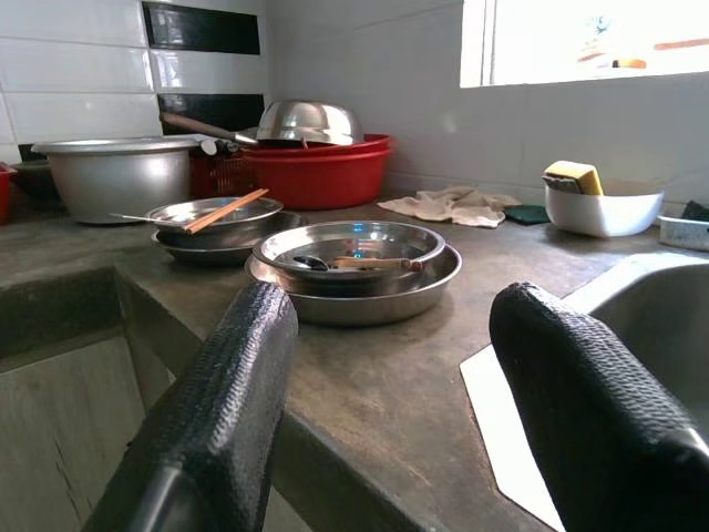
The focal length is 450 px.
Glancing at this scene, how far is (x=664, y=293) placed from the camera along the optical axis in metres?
0.455

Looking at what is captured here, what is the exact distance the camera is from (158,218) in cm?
55.0

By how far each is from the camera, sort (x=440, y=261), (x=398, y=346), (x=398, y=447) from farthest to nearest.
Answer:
(x=440, y=261) > (x=398, y=346) > (x=398, y=447)

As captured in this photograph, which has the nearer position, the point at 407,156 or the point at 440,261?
the point at 440,261

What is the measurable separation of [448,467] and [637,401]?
0.551ft

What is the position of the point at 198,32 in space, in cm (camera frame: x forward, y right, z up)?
(105.6, -37.7, 53.8)

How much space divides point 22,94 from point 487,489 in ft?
3.575

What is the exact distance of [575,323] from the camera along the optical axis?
0.077 metres

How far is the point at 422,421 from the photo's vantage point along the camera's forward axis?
241 mm

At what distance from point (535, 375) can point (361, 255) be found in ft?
1.194

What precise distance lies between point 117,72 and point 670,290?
1087 mm

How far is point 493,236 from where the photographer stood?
58.2 centimetres

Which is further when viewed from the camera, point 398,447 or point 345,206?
point 345,206

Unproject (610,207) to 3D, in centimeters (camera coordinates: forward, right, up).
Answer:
(52.7, 30.0, 6.1)

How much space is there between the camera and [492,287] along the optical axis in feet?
1.370

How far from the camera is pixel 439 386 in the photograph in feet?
0.892

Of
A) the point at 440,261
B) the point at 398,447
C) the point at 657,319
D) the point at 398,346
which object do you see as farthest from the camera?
the point at 657,319

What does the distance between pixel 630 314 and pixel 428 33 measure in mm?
625

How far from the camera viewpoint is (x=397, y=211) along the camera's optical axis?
749 mm

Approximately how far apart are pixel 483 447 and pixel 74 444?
54.6 centimetres

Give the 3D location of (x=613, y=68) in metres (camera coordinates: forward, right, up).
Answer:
(0.815, 0.469, 0.350)

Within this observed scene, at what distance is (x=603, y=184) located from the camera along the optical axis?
63.9 centimetres

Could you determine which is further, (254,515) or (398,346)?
(398,346)
